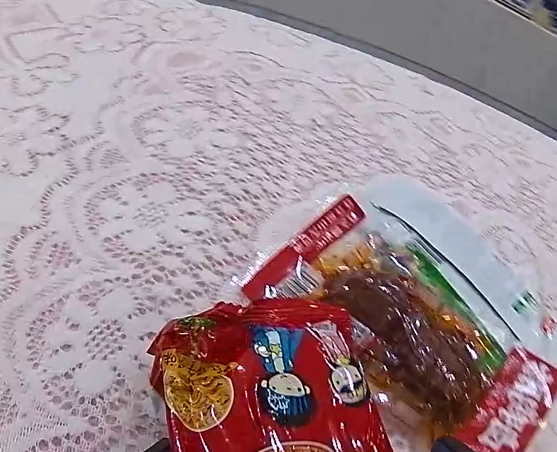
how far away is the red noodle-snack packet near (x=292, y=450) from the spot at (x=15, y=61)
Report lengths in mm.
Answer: 310 millimeters
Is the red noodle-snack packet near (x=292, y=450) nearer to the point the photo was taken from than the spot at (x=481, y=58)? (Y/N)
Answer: Y
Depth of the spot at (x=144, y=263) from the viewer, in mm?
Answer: 218 millimeters
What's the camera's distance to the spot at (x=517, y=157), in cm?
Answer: 40.0 centimeters
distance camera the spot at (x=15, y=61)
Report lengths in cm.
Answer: 30.7 centimeters
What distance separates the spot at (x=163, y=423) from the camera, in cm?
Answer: 17.0 centimeters
